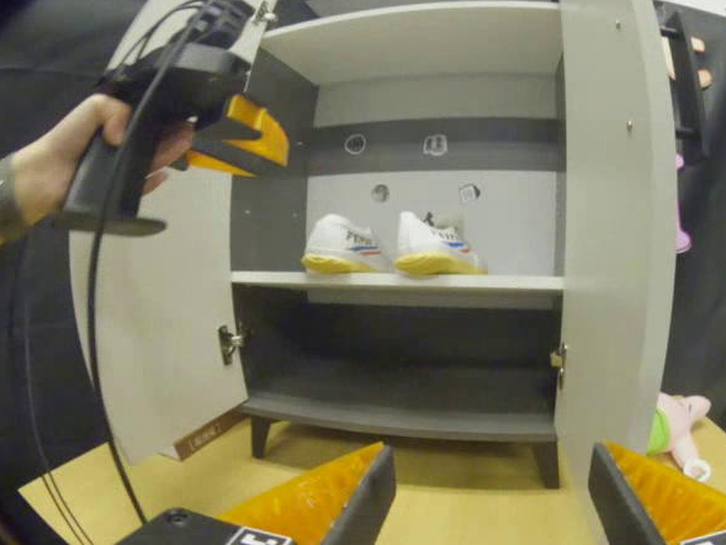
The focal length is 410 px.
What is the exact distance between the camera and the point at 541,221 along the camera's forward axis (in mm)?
677

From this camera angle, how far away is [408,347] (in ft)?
2.457

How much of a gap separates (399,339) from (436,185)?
0.347 meters

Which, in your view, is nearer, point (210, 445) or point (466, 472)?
point (466, 472)

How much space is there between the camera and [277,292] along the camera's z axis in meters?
0.708

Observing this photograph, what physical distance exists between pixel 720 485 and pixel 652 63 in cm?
61.7

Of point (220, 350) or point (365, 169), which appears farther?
point (365, 169)

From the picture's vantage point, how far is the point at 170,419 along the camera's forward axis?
16.94 inches

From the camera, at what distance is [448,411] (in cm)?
48.6

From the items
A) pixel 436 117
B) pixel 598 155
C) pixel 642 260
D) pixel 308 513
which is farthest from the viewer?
pixel 436 117

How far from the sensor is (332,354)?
0.778 metres

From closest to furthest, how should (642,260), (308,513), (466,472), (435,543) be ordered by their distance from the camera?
(308,513), (642,260), (435,543), (466,472)

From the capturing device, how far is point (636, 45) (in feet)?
0.523

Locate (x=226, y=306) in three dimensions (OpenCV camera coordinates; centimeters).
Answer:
(-20.9, 5.2, 56.7)

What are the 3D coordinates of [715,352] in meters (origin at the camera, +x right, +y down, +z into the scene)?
(0.931, 0.240, 0.727)

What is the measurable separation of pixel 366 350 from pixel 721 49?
4.629 ft

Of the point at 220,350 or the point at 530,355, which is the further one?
the point at 530,355

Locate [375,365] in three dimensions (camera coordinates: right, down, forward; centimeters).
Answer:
(1.7, 18.9, 69.9)

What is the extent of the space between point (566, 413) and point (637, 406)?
0.692ft

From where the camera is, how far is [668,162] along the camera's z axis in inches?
6.10

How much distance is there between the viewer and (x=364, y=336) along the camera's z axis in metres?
0.780

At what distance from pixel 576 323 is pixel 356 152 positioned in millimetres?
614

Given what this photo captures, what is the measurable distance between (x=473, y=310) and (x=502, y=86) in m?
0.517
